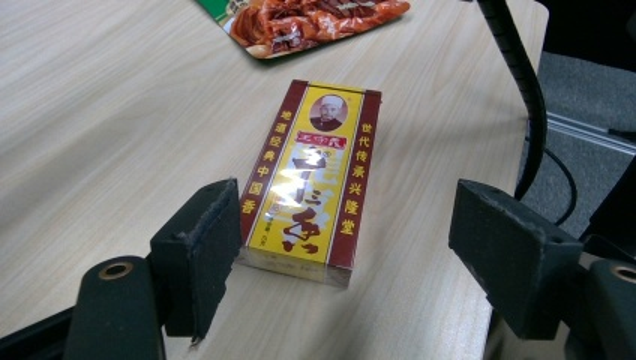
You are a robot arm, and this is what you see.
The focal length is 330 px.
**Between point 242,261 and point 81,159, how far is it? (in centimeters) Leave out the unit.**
13.0

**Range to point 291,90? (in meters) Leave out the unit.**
0.205

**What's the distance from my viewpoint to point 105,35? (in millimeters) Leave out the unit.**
285

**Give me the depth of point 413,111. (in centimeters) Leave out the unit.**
23.1

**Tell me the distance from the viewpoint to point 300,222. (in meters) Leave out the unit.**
0.150

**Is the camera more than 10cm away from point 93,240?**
yep

